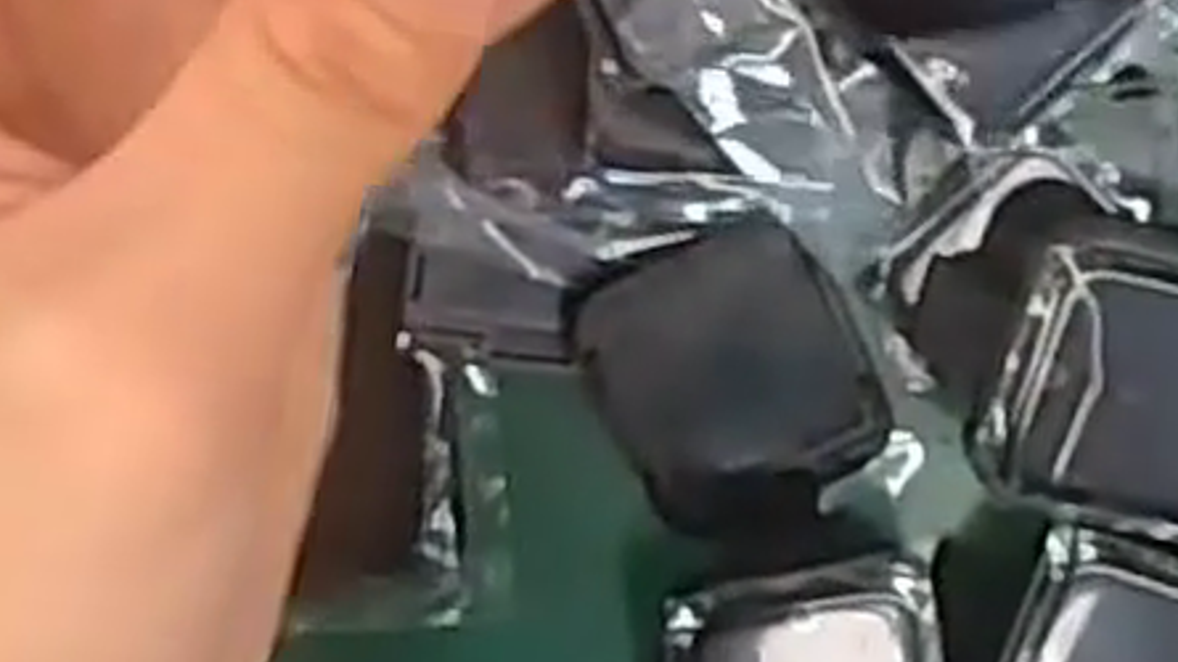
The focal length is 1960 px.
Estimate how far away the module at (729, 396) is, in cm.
25.1
